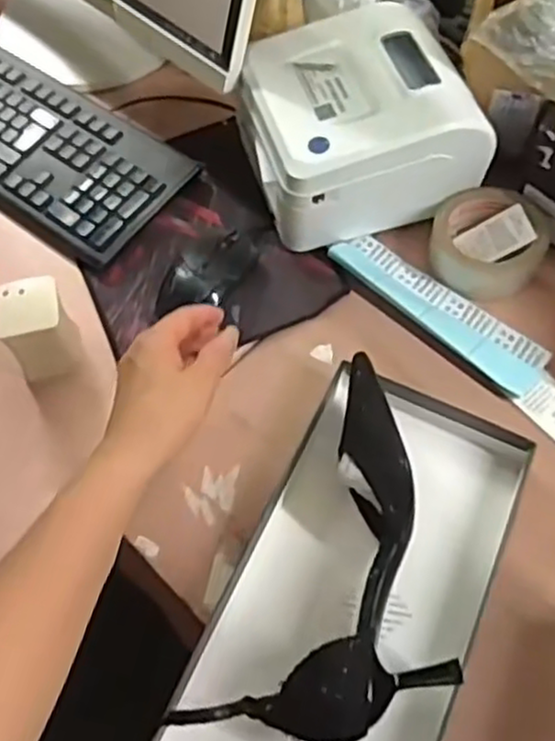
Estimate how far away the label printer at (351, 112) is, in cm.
68.4
